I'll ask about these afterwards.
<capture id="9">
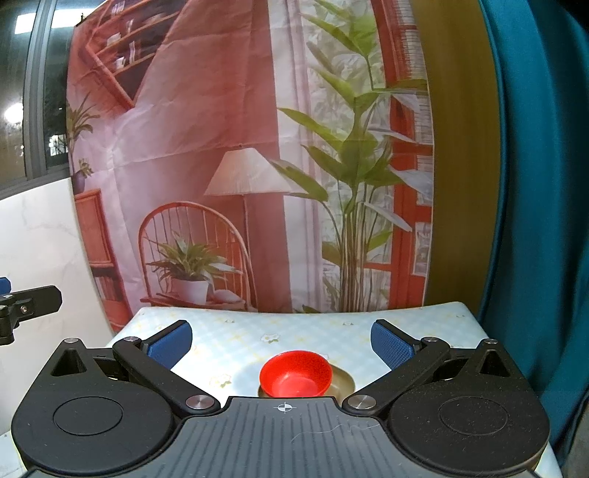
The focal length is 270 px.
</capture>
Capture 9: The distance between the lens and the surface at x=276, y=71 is 56.5 cm.
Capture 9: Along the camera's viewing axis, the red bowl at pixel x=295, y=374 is 47.3 cm out.
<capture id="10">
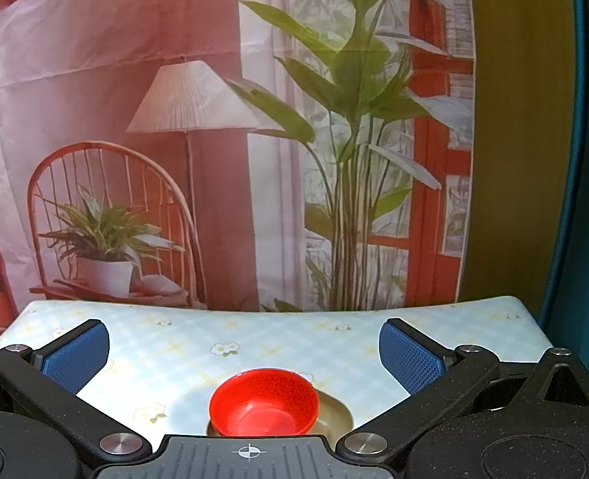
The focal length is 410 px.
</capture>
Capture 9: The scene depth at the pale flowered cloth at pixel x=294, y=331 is 65.6 cm.
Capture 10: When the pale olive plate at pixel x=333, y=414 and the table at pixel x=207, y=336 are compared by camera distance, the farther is the table.
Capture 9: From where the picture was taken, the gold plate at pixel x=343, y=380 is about 44.2 cm away.
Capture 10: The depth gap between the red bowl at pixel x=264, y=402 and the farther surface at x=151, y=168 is 24.0 cm.
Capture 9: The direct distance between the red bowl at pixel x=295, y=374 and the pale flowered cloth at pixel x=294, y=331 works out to 18.6 cm.
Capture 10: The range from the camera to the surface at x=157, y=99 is 66.4 cm.
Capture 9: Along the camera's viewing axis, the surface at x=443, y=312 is 65.2 cm out.
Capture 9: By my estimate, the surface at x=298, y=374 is 47.1 cm from the camera.
